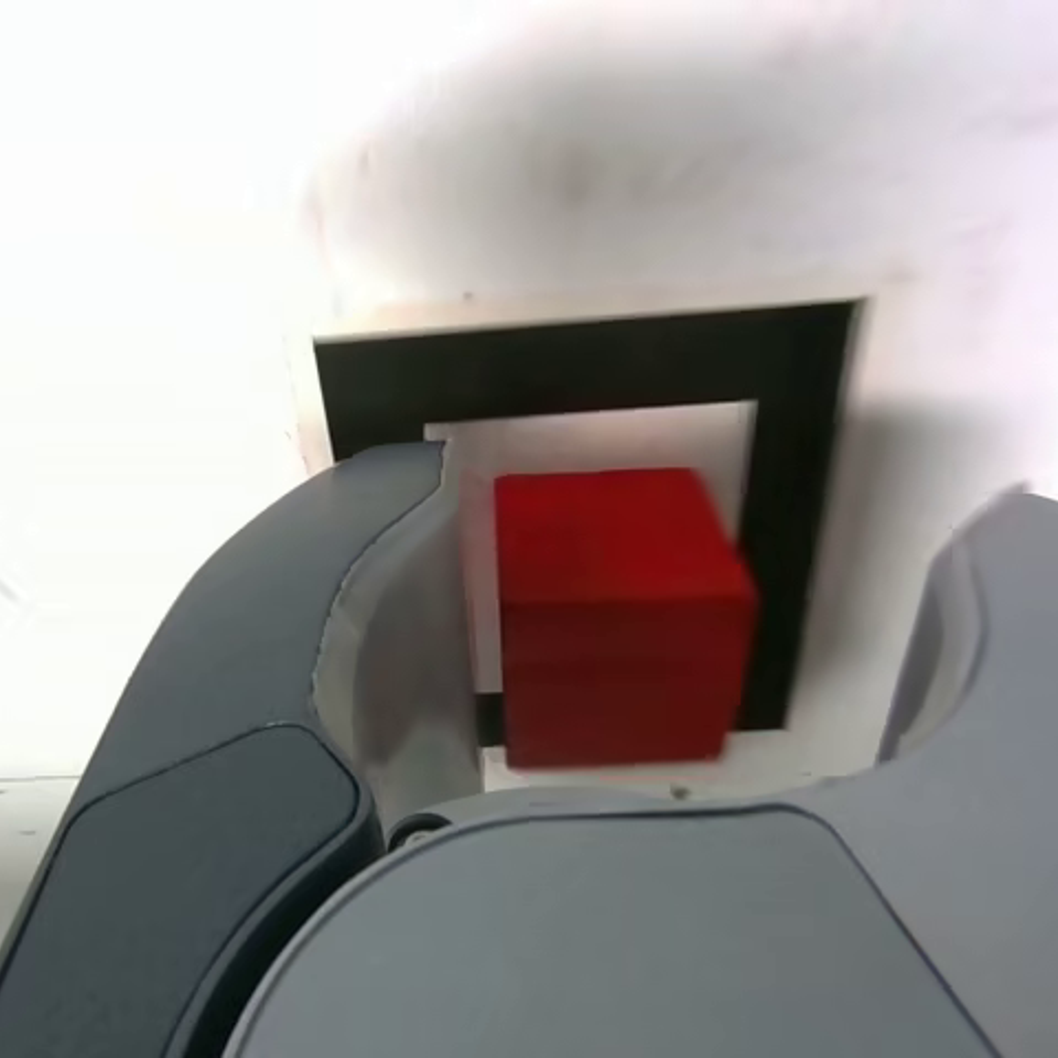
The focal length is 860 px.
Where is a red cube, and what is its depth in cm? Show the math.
Location: (627, 600)
Edge pixels: (502, 623), (755, 611)
Span in pixels = √((755 − 502)² + (623 − 611)²) = 253 px
Real span ≈ 4.0 cm
Distance from the camera = focal length × real span / span in pixels = 860 × 4.0 / 253 = 13.6 cm
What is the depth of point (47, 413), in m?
0.16
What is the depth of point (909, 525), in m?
0.17
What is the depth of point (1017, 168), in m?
0.14
